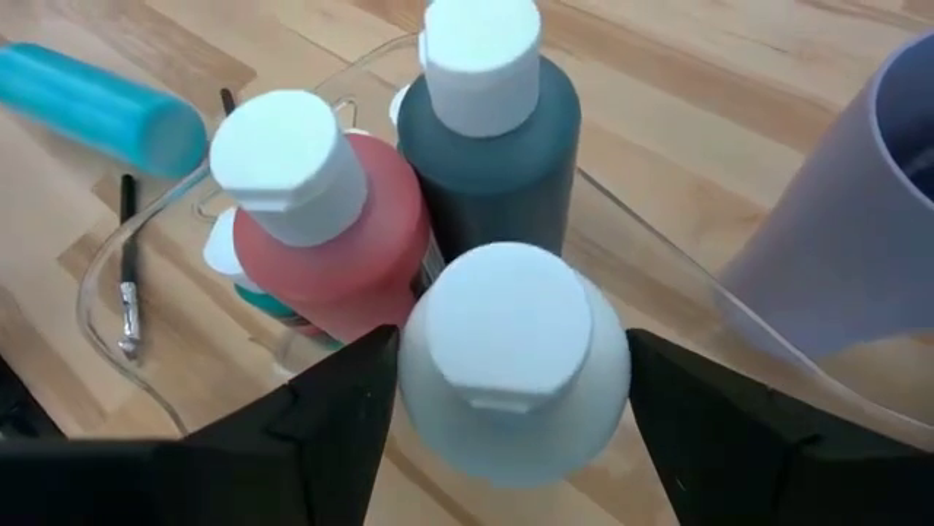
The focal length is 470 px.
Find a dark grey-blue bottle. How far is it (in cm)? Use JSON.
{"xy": [488, 124], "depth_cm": 11.5}
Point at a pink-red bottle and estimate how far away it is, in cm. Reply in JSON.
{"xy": [332, 231], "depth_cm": 10.8}
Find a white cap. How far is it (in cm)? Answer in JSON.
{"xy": [286, 168], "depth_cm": 9.2}
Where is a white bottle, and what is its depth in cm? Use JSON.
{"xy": [514, 352], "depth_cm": 7.8}
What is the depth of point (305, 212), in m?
0.10
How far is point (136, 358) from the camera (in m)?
0.26
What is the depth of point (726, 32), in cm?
30.5
